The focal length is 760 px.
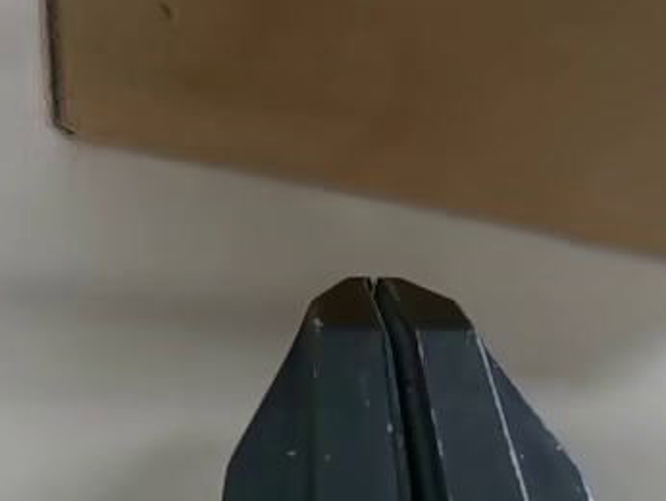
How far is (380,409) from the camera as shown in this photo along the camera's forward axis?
6.4cm

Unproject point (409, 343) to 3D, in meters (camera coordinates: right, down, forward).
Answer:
(0.007, 0.009, 0.070)

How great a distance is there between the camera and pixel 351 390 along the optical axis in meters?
0.065

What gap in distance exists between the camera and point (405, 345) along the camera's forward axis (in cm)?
7.0

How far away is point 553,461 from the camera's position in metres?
0.062

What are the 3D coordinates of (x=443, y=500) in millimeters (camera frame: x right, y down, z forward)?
(8, 19, 58)

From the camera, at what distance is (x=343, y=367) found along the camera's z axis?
0.067 m

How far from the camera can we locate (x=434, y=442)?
0.061m

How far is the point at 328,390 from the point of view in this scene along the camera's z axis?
0.065 m

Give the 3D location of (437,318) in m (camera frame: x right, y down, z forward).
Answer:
(0.010, 0.007, 0.073)

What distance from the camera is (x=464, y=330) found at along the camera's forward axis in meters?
0.073

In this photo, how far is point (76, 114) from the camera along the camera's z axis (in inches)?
5.24
